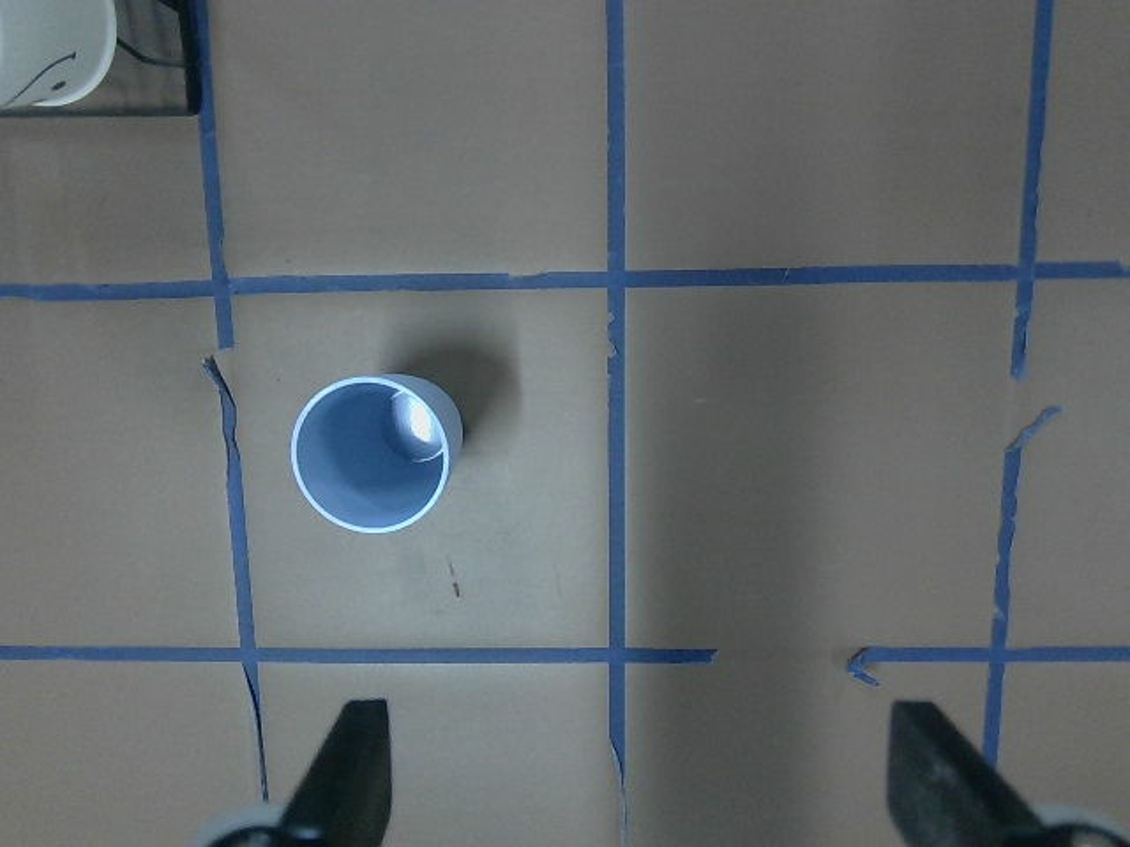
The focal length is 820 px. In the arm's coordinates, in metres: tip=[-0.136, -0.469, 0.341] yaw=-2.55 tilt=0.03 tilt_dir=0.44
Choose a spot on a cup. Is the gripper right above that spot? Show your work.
Cup: at (378, 440)
Spot straight below the gripper: (610, 458)
Error right in the picture ≈ -0.142 m
Error up in the picture ≈ 0.015 m
Picture right, in the arm's axes = (cos(yaw), sin(yaw)) = (cos(-2.55), sin(-2.55)) = (-0.830, -0.558)
Picture up, in the arm's axes = (-sin(yaw), cos(yaw)) = (0.558, -0.830)
Move = error right × picture right + error up × picture up = -0.142 × (-0.830, -0.558) + 0.015 × (0.558, -0.830) = (0.126, 0.067) m
Target = tip + move = (-0.136, -0.469) + (0.126, 0.067) = (-0.010, -0.402) m
Distance to move = √(0.126² + 0.067²) = 0.143 m
Lined up (within 0.02 m)? 0.143 ≥ 0.02, so no
